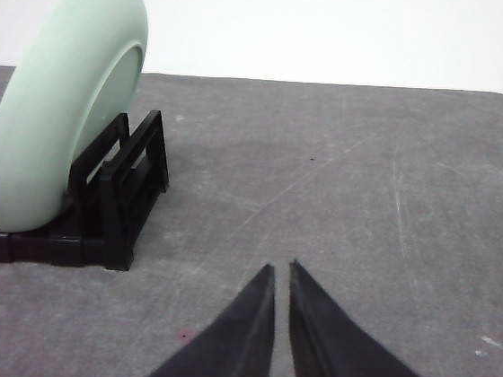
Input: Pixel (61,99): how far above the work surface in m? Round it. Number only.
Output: 0.13
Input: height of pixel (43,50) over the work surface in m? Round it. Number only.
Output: 0.16
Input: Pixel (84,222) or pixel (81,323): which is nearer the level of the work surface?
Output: pixel (81,323)
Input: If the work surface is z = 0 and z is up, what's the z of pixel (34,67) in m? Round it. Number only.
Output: 0.15
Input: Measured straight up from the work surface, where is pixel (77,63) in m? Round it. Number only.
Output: 0.15
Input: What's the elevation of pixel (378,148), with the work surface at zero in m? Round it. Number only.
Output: 0.00
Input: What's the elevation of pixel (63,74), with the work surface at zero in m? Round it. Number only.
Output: 0.14
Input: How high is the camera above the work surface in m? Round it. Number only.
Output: 0.21
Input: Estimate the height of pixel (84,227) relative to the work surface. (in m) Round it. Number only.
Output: 0.03
